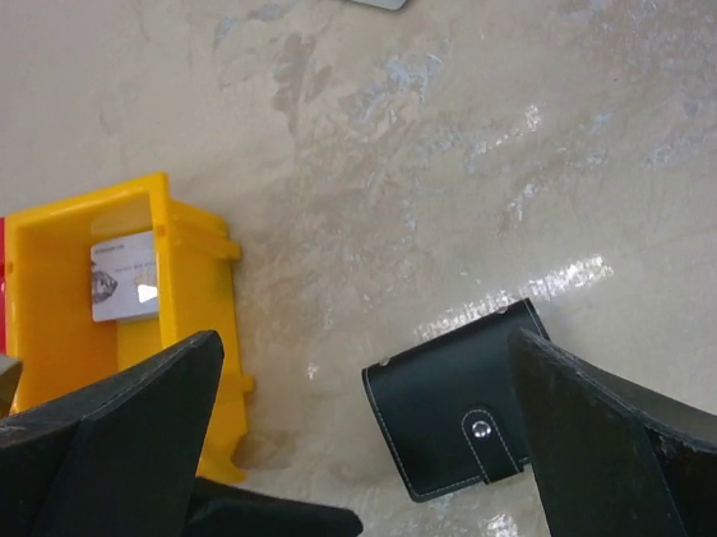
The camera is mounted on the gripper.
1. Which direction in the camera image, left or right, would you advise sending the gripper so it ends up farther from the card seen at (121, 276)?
Right.
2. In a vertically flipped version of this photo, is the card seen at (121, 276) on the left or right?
Left.
